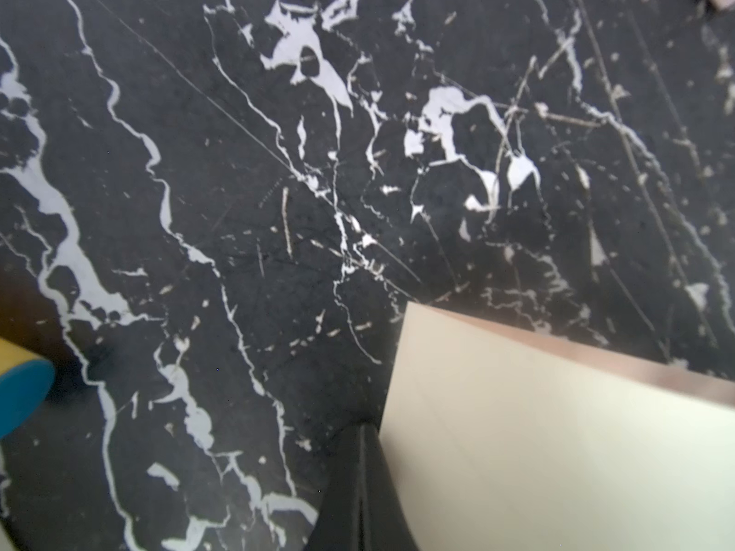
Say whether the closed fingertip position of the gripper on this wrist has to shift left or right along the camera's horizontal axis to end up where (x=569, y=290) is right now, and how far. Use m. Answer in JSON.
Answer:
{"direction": "right", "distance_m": 0.063}

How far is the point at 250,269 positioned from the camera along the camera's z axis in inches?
3.87

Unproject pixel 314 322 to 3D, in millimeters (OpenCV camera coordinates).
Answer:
(-17, 14, 98)

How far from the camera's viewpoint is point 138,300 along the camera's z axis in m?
0.100

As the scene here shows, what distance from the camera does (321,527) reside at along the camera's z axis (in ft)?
0.201

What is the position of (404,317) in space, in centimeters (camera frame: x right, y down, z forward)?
(1.1, 1.2, 9.7)

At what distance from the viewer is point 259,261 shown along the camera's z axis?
0.322 feet

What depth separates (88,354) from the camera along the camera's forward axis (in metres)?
0.101

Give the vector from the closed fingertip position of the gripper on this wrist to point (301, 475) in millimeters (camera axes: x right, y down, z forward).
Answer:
(-20, 11, 3)

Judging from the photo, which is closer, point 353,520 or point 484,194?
point 353,520

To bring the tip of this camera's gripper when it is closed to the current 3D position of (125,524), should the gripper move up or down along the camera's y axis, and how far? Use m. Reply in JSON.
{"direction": "down", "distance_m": 0.028}

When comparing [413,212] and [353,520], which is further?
[413,212]

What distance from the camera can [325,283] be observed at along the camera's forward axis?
9.8 cm

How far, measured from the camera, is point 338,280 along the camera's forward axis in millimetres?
98

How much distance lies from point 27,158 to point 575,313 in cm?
18.3

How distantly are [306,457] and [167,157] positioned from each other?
0.331 ft

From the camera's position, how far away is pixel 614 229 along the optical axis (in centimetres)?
9.5

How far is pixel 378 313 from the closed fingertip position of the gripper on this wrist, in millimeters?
38

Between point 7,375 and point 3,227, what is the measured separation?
1.94 inches

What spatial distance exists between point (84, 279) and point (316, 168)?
8.4 cm

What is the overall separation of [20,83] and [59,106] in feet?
0.051

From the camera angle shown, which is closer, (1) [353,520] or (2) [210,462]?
(1) [353,520]

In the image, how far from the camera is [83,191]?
0.099m

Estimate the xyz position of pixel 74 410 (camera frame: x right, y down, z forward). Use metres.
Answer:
(-0.097, 0.042, 0.101)

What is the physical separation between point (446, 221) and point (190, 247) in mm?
82
